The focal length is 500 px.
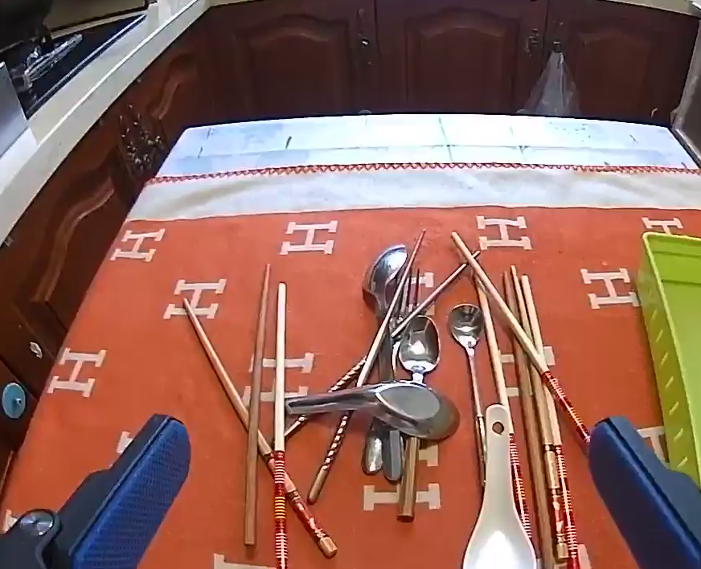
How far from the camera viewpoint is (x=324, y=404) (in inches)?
12.11

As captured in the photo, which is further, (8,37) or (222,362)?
(8,37)

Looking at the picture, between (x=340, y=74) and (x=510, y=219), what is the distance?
0.805 metres

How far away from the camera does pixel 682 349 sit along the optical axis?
12.50 inches

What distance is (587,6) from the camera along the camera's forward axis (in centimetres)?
89.2

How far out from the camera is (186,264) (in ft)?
1.375

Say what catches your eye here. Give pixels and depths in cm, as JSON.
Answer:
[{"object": "white spoon", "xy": [498, 546], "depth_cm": 23.8}, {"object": "orange cloth", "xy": [145, 377], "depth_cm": 34.0}]

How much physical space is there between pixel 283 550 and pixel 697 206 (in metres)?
0.496

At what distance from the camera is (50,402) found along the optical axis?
1.074 ft

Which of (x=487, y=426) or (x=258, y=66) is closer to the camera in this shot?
(x=487, y=426)

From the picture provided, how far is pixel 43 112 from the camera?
0.518 meters

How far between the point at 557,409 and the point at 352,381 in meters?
0.138

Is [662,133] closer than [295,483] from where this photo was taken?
No

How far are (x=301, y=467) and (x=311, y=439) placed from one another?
0.020m

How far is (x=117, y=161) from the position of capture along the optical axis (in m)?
0.662

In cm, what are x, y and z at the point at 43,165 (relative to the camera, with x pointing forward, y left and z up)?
(45.9, 34.0, 12.7)

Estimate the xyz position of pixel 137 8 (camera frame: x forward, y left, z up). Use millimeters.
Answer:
(924, 494, 616)

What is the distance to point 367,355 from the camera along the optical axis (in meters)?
0.332
